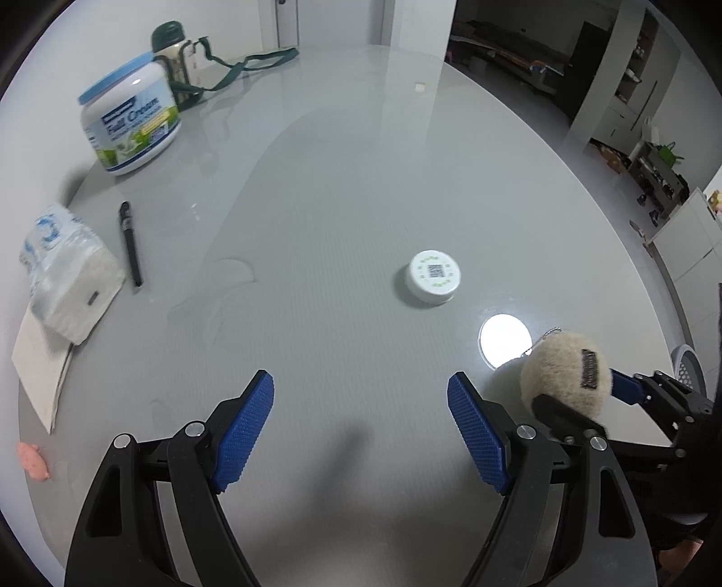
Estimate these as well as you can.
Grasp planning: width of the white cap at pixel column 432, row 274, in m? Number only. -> 0.038
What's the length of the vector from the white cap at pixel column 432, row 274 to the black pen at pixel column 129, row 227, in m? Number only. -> 0.298
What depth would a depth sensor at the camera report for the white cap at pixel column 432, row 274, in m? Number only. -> 0.189
